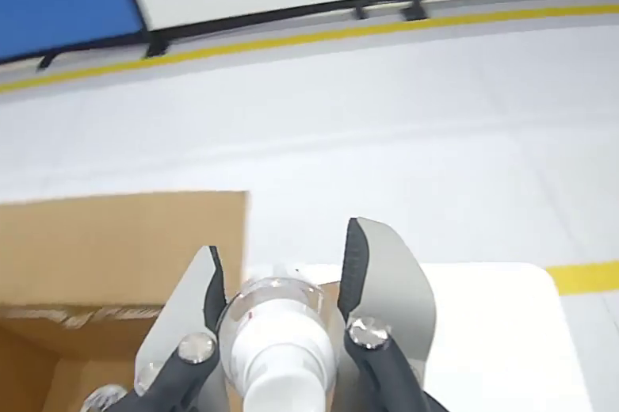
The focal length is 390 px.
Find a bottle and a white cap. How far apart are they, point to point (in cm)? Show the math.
Bottle: pixel (278, 356), depth ≈ 8.4 cm
White cap: pixel (285, 397), depth ≈ 8.2 cm
Difference in the image plane ≈ 0.8 cm
Depth difference = 8.4 - 8.2 = 0.2 cm
Distance = sqrt(difference in the image plane^2 + depth difference^2) = sqrt(0.8^2 + 0.2^2) = 0.8 cm
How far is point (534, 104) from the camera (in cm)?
154.8
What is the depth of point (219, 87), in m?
1.936
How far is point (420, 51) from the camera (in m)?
1.891
